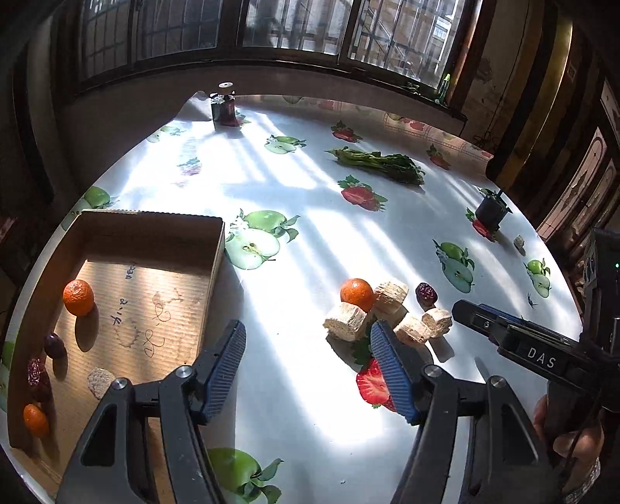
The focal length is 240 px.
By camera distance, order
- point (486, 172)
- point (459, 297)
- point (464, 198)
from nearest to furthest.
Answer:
point (459, 297) → point (464, 198) → point (486, 172)

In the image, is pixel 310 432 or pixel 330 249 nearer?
pixel 310 432

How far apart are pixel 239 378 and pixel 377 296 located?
13.7 centimetres

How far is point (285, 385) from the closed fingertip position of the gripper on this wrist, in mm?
74

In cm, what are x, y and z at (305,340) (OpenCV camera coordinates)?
(-0.3, 6.7, 19.3)

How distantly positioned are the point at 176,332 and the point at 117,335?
61 mm

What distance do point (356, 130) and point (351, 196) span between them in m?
0.305

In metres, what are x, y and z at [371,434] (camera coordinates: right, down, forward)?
(0.050, 0.137, 0.148)

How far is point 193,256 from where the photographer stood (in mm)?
221

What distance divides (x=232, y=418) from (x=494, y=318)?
0.681ft

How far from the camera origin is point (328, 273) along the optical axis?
0.242 m

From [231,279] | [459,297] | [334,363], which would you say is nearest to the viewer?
[334,363]

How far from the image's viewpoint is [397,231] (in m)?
0.306

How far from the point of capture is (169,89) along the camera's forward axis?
0.865 metres

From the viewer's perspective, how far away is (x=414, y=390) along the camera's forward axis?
6.8 cm

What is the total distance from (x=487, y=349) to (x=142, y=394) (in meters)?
0.315

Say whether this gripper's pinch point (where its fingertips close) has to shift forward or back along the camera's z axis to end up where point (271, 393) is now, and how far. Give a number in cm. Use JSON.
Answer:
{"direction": "forward", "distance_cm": 3.0}

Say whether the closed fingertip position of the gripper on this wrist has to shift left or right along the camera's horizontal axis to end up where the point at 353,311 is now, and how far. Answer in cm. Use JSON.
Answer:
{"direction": "right", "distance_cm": 3.6}

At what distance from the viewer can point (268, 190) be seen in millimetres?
314

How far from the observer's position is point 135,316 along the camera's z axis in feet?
0.551

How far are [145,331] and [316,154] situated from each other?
390mm

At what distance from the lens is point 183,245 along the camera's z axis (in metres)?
0.225

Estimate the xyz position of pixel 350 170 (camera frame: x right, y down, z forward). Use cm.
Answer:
(7.3, -15.8, 39.2)

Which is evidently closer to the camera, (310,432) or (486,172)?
(310,432)

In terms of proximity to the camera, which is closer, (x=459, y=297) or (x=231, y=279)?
(x=231, y=279)

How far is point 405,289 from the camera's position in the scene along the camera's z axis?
0.680 feet

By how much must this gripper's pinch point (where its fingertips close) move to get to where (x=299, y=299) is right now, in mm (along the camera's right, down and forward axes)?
(-8, 1, 87)
